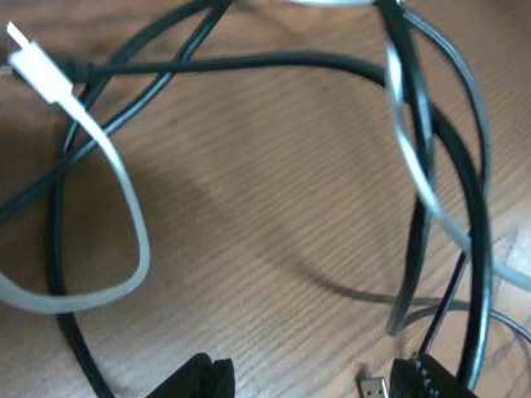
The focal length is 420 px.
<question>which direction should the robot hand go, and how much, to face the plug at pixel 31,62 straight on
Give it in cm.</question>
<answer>left 10.6 centimeters / up 6.1 centimeters</answer>
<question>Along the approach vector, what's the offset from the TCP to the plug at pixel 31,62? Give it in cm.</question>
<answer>9.6 centimeters</answer>
